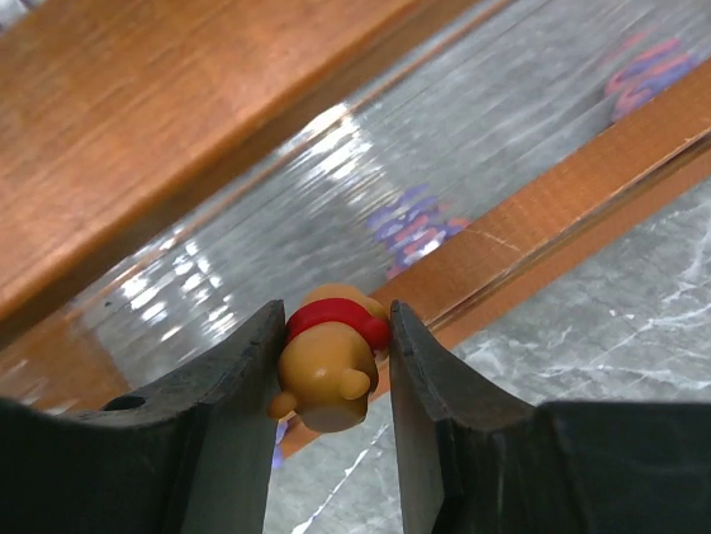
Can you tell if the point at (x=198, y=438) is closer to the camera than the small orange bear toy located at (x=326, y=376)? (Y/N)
Y
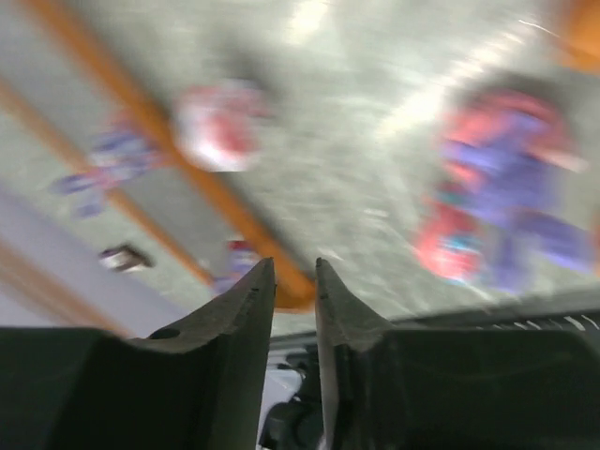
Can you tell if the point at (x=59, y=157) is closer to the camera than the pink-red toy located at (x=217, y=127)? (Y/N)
N
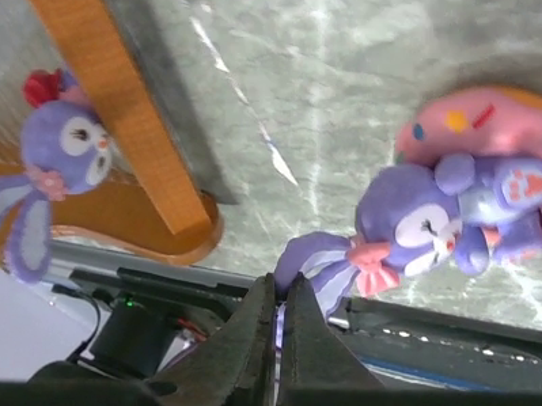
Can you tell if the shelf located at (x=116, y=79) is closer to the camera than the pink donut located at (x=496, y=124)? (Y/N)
N
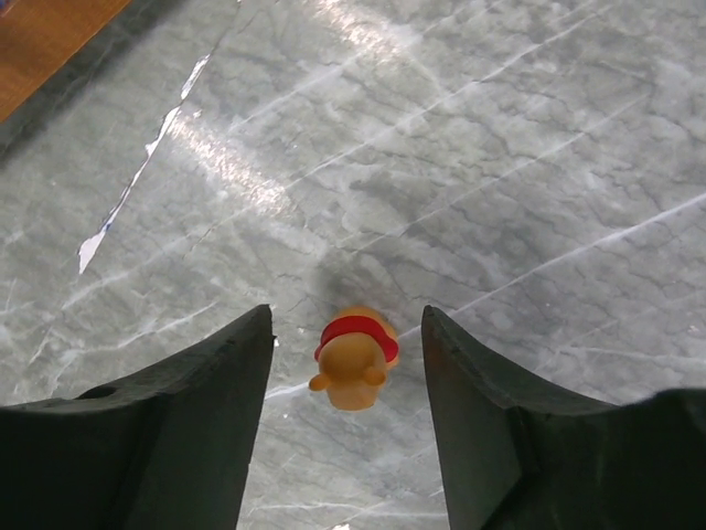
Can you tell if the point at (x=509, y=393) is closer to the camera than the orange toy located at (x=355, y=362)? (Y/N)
Y
